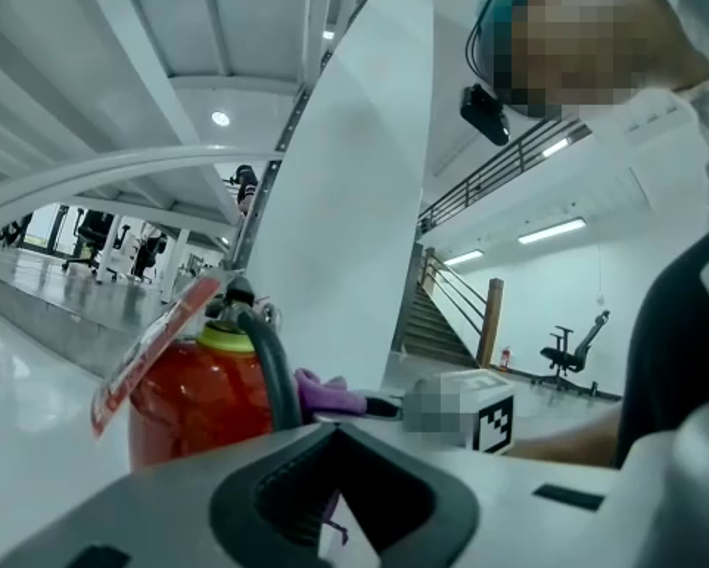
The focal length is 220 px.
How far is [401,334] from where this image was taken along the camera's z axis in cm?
237.9

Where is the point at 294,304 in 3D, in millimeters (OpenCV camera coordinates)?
(-76, 25, 271)

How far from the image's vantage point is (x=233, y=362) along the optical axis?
121mm

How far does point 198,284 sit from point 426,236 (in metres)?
5.090

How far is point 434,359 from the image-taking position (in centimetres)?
245.8

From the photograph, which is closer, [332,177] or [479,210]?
[332,177]

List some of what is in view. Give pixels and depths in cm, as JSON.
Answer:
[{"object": "red-and-white tag", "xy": [149, 356], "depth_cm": 9.3}]

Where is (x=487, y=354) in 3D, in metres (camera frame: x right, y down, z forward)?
(1.758, 0.887, 2.597)

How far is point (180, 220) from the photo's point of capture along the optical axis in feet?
1.193

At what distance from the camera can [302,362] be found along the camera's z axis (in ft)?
0.865

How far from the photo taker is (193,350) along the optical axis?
113 millimetres

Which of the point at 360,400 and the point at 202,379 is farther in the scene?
the point at 360,400

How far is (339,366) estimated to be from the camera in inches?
10.75

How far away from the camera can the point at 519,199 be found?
9.084 ft

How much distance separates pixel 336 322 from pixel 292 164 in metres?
0.229

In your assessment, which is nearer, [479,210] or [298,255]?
[298,255]

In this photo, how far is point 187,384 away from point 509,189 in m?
4.042

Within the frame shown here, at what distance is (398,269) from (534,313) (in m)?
4.129
